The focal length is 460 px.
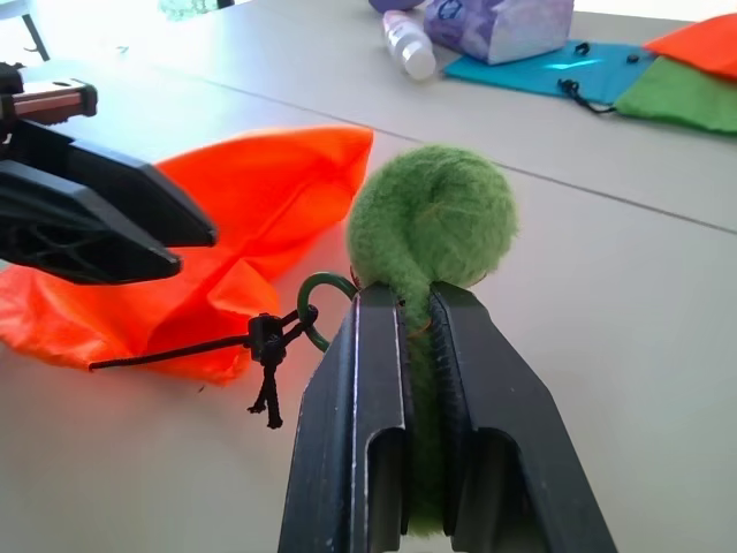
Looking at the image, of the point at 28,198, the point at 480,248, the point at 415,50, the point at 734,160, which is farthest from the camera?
the point at 415,50

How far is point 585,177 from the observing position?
287mm

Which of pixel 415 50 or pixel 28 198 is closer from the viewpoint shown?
pixel 28 198

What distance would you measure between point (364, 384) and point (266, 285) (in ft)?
0.48

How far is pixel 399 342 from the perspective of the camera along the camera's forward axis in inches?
2.88

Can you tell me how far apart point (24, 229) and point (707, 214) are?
0.31 meters

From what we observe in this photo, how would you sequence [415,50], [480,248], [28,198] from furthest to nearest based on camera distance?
[415,50]
[28,198]
[480,248]

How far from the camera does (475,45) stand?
432 millimetres

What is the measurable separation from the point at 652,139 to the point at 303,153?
25.7 cm

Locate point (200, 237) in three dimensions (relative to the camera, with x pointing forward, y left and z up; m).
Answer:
(0.154, 0.054, 0.013)

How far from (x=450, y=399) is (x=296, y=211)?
171mm

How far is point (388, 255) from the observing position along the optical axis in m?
0.10

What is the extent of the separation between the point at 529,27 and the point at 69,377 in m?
0.46

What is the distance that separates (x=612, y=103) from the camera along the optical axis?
1.168 ft

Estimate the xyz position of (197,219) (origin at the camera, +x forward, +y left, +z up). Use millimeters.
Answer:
(153, 55, 19)

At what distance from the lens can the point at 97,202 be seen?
127 millimetres

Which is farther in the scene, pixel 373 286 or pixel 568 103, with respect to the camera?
pixel 568 103

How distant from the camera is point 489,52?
16.71 inches

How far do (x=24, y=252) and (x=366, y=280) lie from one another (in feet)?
0.37

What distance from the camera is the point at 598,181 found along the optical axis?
282 millimetres

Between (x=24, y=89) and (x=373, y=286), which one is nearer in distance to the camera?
(x=373, y=286)

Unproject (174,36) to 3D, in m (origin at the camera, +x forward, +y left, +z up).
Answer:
(0.605, 0.251, 0.321)

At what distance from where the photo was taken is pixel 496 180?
97 millimetres
